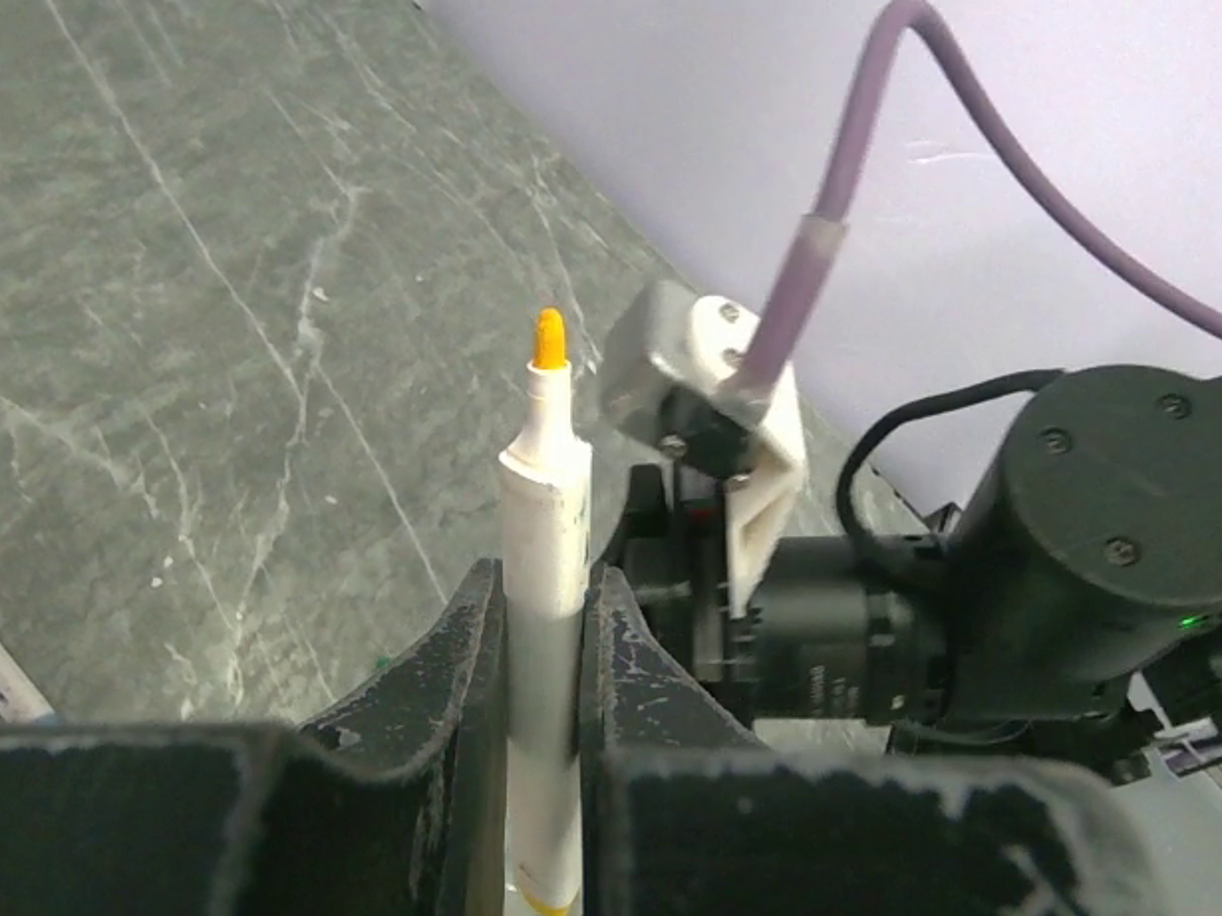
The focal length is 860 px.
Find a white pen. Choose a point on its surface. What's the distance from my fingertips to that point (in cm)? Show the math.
Where the fingertips would meet: pixel (558, 583), depth ≈ 14.9 cm
White pen: pixel (545, 458), depth ≈ 10.8 cm
Forward = object depth − fingertip depth = 10.8 − 14.9 = -4.1 cm
Right of the fingertips ≈ 0.0 cm
Down from the fingertips ≈ -2.1 cm
Straight-line distance = √(forward² + right² + down²) = √((-4.1)² + 0.0² + (-2.1)²) = 4.6 cm
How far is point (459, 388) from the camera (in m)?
0.520
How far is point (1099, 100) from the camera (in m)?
0.610
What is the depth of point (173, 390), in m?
0.407
